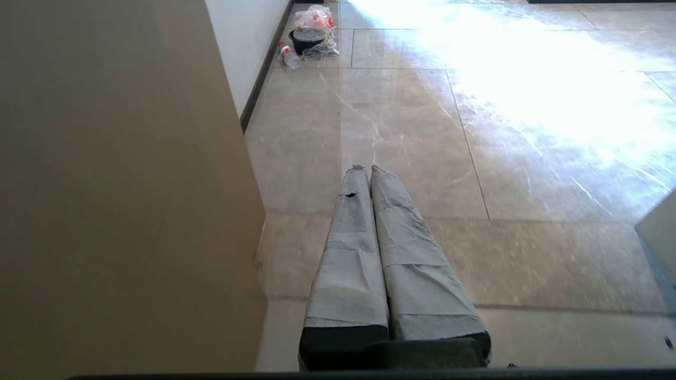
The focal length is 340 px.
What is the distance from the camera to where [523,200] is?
966mm

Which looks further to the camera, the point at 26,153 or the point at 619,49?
the point at 619,49

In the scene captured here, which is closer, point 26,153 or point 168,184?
point 26,153

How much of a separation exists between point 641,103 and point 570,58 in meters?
0.377

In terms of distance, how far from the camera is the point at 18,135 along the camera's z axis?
209 millimetres

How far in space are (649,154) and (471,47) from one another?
0.846m

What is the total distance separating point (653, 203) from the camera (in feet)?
3.116

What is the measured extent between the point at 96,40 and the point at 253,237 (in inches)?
21.56

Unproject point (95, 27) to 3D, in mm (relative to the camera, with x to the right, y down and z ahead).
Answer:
(-190, -132, 269)

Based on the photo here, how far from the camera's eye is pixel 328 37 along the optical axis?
1.530m

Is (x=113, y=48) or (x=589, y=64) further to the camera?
(x=589, y=64)

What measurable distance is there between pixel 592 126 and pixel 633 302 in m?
0.685

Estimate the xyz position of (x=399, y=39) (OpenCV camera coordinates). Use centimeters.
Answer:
(30.5, -76.6, 167.8)

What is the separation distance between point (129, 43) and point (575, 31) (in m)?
2.068

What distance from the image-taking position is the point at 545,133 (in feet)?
3.818

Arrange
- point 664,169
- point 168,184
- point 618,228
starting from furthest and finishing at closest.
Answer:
point 664,169, point 618,228, point 168,184

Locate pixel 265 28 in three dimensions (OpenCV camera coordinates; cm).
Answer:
(-30.9, -72.3, 148.4)

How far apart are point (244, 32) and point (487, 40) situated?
1163 millimetres

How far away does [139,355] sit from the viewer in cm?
32.6

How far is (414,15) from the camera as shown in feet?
6.154

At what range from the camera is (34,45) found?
0.219 metres

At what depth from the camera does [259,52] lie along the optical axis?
1.385 meters

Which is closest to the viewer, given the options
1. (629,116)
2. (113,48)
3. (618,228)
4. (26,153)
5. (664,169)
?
(26,153)
